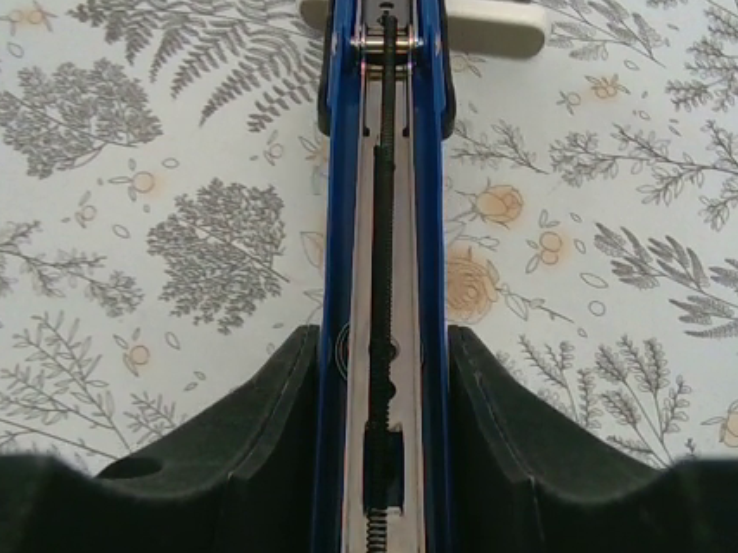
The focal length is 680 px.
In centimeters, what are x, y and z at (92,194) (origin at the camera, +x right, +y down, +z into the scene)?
(-11.6, -3.5, 28.7)

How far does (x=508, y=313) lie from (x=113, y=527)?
0.24 m

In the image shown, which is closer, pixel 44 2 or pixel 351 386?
pixel 351 386

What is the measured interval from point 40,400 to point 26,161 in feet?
0.33

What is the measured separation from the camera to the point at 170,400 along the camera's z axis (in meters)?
0.27

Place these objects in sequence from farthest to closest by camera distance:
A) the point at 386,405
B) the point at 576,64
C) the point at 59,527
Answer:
the point at 576,64 > the point at 386,405 > the point at 59,527

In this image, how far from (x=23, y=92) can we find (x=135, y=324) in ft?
0.38

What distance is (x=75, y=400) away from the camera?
272mm

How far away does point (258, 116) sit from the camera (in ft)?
0.95

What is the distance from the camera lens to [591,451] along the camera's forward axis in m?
0.08

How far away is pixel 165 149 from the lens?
0.29m

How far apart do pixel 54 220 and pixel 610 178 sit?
23.3cm

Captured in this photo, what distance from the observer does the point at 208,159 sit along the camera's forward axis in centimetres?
28.8

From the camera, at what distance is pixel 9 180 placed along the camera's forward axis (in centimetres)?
29.0

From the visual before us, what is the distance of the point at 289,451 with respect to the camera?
8.3 cm

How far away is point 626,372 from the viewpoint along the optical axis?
0.867 feet

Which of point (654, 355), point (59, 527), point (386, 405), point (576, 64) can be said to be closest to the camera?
point (59, 527)

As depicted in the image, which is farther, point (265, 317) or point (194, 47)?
point (194, 47)

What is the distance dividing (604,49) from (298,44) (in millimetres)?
134

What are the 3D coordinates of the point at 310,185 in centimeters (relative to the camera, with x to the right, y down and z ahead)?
(-2.4, -3.8, 28.4)

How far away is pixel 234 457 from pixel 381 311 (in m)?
0.04

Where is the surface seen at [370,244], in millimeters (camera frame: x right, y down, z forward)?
(0, -6, 127)

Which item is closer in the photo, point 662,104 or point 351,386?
point 351,386
